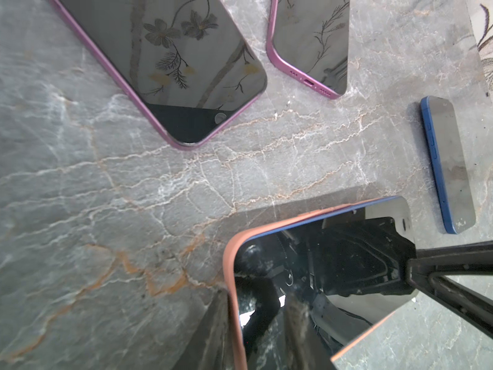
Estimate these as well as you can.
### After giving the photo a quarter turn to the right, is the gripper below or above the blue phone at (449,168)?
Above.

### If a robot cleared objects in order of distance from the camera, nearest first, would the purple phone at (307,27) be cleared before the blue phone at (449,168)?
Yes.

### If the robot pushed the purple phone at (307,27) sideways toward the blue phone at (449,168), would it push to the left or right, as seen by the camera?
Right.

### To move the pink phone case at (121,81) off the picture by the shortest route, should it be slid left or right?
Left.

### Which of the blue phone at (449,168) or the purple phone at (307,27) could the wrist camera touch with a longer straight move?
The blue phone.

